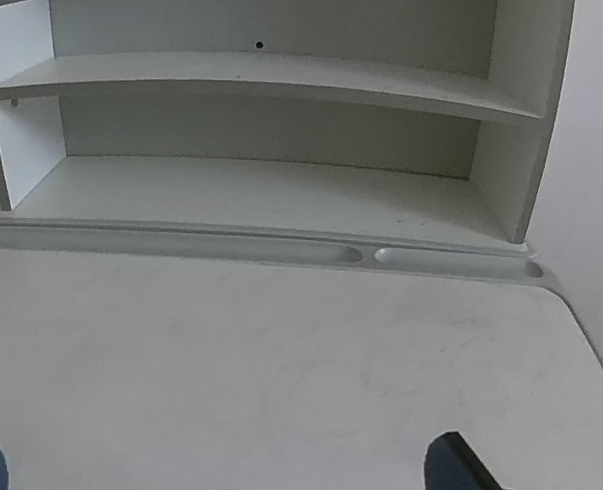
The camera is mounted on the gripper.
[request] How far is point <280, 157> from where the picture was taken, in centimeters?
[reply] 57.9 centimeters
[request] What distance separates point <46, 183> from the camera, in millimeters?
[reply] 504 millimeters
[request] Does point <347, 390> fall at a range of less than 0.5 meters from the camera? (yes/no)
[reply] yes
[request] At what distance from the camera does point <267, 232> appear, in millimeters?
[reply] 436 millimeters
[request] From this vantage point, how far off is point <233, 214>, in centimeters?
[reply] 46.4 centimeters
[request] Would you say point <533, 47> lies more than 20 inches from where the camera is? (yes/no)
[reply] no
